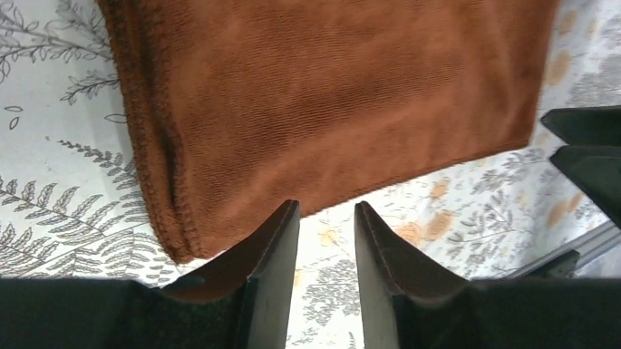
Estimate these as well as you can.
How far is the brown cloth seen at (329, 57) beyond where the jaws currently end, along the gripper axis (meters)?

0.083 meters.

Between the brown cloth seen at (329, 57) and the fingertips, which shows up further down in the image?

The fingertips.

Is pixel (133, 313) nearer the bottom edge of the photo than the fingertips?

Yes.

